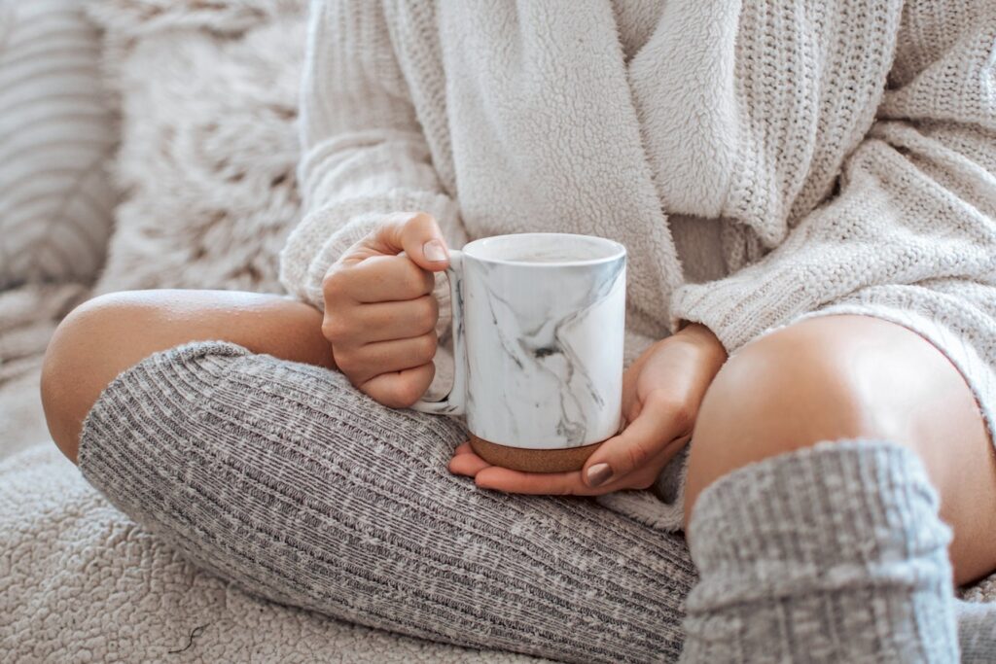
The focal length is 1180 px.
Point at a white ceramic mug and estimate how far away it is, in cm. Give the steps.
Pixel: (538, 346)
Edge pixels: (532, 468), (542, 233)
Size in the image = √((542 - 532)² + (468 - 233)²) = 235 px
Physical size ≈ 11.8 cm
Depth = focal length × physical size / size in the image = 1180 × 11.8 / 235 = 59.3 cm
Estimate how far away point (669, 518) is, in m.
0.664
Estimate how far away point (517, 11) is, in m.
0.734
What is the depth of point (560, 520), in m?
0.647
